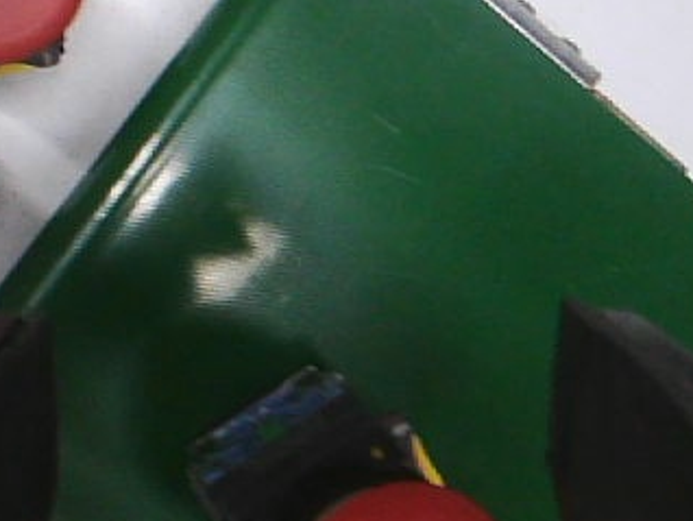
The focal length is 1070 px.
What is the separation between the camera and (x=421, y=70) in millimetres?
235

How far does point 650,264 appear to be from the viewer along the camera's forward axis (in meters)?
0.259

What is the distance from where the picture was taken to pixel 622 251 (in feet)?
0.841

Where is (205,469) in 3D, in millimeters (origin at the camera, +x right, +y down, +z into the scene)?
(-27, 40, 210)

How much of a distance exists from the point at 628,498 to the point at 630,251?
6.17 inches

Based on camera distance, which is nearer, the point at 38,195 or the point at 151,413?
the point at 151,413

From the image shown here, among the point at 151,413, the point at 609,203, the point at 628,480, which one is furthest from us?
the point at 609,203

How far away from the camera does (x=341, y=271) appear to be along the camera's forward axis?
0.778 feet

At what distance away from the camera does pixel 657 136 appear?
33.5 centimetres

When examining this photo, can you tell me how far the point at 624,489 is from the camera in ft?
0.356

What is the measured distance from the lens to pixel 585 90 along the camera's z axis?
0.247 metres

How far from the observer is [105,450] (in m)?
0.227

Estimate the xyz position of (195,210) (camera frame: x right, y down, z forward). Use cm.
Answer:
(-3.2, -1.1, 22.5)

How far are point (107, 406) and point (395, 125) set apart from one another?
86mm

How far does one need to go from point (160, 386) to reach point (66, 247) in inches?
1.40

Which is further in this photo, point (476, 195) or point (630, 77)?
point (630, 77)

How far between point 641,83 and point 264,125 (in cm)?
15.2

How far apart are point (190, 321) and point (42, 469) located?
0.110m

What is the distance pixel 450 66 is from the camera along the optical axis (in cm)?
23.7

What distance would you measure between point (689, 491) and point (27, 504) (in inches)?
2.54

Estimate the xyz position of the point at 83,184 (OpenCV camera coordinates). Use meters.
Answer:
(-0.056, -0.016, 0.225)

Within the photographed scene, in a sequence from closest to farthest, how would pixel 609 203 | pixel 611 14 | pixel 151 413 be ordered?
pixel 151 413, pixel 609 203, pixel 611 14

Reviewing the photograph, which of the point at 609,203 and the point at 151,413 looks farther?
the point at 609,203
